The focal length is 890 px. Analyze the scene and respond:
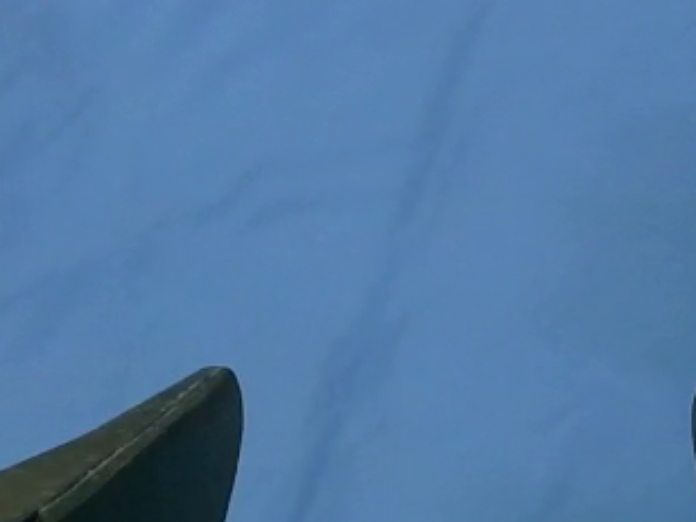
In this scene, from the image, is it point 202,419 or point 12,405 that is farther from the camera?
point 12,405

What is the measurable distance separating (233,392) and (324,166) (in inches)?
10.33

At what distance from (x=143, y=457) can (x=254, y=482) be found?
0.941 ft

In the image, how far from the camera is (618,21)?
37.2 cm

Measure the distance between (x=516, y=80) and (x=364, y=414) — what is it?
15.8 cm

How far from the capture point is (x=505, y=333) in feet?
1.196

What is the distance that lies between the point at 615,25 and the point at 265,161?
167mm

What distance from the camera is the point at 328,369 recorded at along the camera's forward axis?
15.21 inches

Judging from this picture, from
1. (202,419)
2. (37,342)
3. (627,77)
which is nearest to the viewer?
(202,419)

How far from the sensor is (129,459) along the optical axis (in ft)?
0.349

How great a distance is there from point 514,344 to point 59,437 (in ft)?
0.693

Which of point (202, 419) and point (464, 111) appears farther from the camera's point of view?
point (464, 111)

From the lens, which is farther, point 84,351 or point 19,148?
point 19,148

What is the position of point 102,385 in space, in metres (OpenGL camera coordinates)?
(-0.109, -0.056, -0.419)

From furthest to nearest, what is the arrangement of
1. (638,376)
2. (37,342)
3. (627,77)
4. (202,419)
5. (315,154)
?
(37,342)
(315,154)
(627,77)
(638,376)
(202,419)

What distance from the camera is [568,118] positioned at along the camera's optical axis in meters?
0.372

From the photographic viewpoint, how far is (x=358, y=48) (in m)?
0.409

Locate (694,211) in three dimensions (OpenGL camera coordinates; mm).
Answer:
(141, 20, -348)

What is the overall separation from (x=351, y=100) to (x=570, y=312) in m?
0.138

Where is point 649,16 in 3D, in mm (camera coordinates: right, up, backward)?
(129, 105, -368)

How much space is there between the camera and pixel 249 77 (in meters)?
0.424

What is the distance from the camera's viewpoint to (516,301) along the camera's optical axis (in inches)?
14.39

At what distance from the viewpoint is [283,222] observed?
405mm
